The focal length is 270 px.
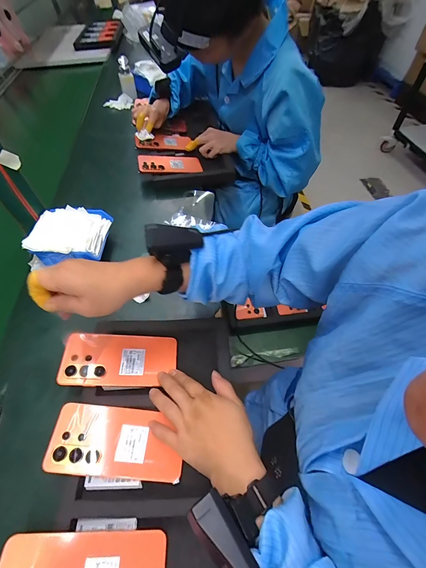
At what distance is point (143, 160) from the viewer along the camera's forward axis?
2.214 feet

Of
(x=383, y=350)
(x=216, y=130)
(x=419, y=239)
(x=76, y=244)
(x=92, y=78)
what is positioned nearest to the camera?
(x=419, y=239)

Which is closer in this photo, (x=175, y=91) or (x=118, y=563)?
(x=118, y=563)

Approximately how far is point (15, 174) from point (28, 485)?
0.471m

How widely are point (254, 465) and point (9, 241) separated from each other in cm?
86.8

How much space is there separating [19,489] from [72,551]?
11.5cm

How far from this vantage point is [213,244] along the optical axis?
340mm

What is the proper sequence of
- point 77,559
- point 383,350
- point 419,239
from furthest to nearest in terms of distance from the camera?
point 77,559, point 383,350, point 419,239

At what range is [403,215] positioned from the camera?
0.227 m

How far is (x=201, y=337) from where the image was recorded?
452 mm

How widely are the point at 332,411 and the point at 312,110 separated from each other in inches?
27.35

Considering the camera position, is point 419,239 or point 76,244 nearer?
point 419,239

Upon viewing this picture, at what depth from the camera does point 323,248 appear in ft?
0.937

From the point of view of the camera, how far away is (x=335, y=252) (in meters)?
0.273

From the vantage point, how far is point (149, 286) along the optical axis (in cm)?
33.3

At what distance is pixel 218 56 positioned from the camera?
603 millimetres

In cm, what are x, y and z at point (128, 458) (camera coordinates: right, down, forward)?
(-10.8, 22.1, 35.5)

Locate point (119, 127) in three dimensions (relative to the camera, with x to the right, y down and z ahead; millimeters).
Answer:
(-295, -497, 822)

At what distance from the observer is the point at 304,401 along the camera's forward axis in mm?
320

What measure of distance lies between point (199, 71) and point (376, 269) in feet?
2.635

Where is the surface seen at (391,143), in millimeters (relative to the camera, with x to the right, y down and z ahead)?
(1157, -922, 1748)

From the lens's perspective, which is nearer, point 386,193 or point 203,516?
point 203,516

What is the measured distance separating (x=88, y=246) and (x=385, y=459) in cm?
50.9
